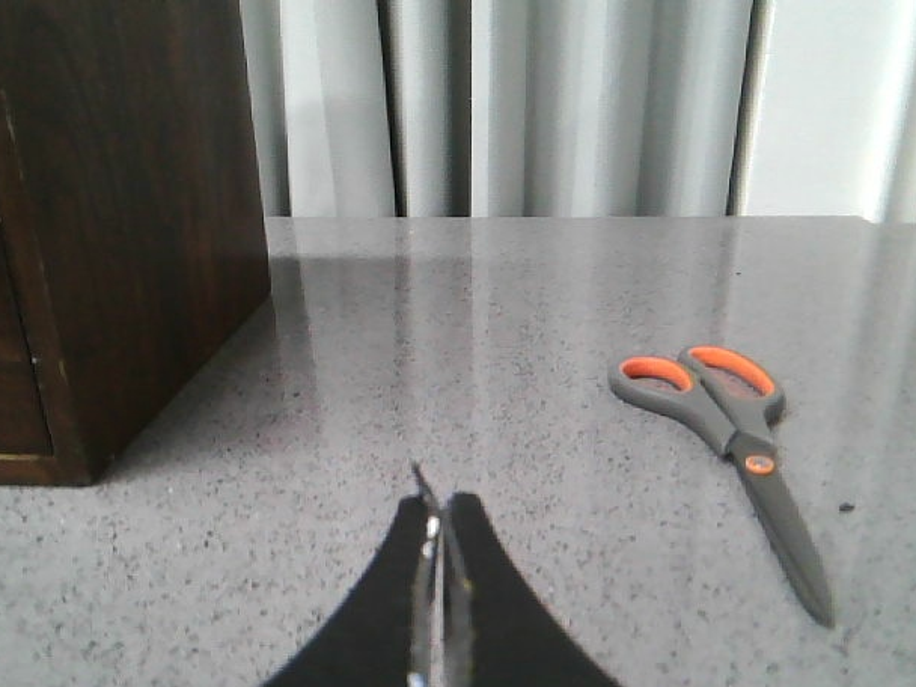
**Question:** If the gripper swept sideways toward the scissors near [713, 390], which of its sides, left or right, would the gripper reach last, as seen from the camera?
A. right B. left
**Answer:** A.

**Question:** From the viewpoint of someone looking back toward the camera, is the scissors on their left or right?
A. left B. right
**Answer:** A.

